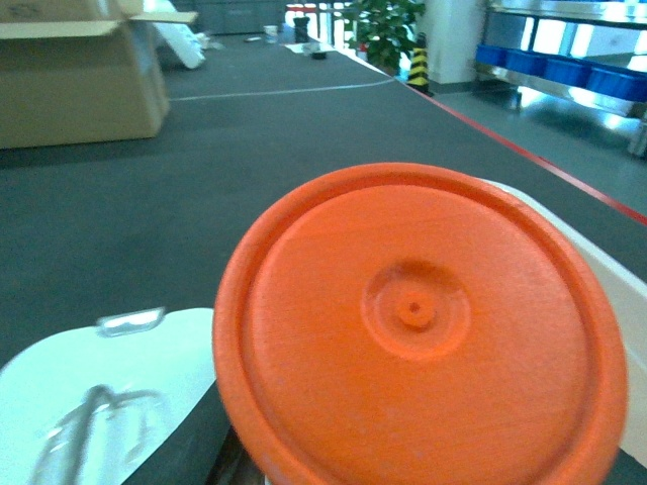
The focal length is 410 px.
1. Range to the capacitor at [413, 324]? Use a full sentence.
The picture puts the capacitor at [413, 324] at a depth of 7.2 cm.
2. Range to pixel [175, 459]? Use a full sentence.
Pixel [175, 459] appears at a camera distance of 6.6 cm.
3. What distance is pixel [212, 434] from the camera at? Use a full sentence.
From the viewpoint of this photo, pixel [212, 434] is 6.9 cm away.
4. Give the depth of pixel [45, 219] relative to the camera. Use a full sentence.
The camera is separated from pixel [45, 219] by 66.2 cm.
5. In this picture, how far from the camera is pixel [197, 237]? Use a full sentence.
Pixel [197, 237] sits 60.7 cm from the camera.
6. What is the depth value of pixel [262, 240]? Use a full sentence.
Along the camera's viewing axis, pixel [262, 240] is 6.8 cm out.
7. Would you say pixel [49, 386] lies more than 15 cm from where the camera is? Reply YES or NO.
YES
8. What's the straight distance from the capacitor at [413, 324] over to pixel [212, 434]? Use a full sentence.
Taking depth into account, the capacitor at [413, 324] and pixel [212, 434] are 3.9 cm apart.
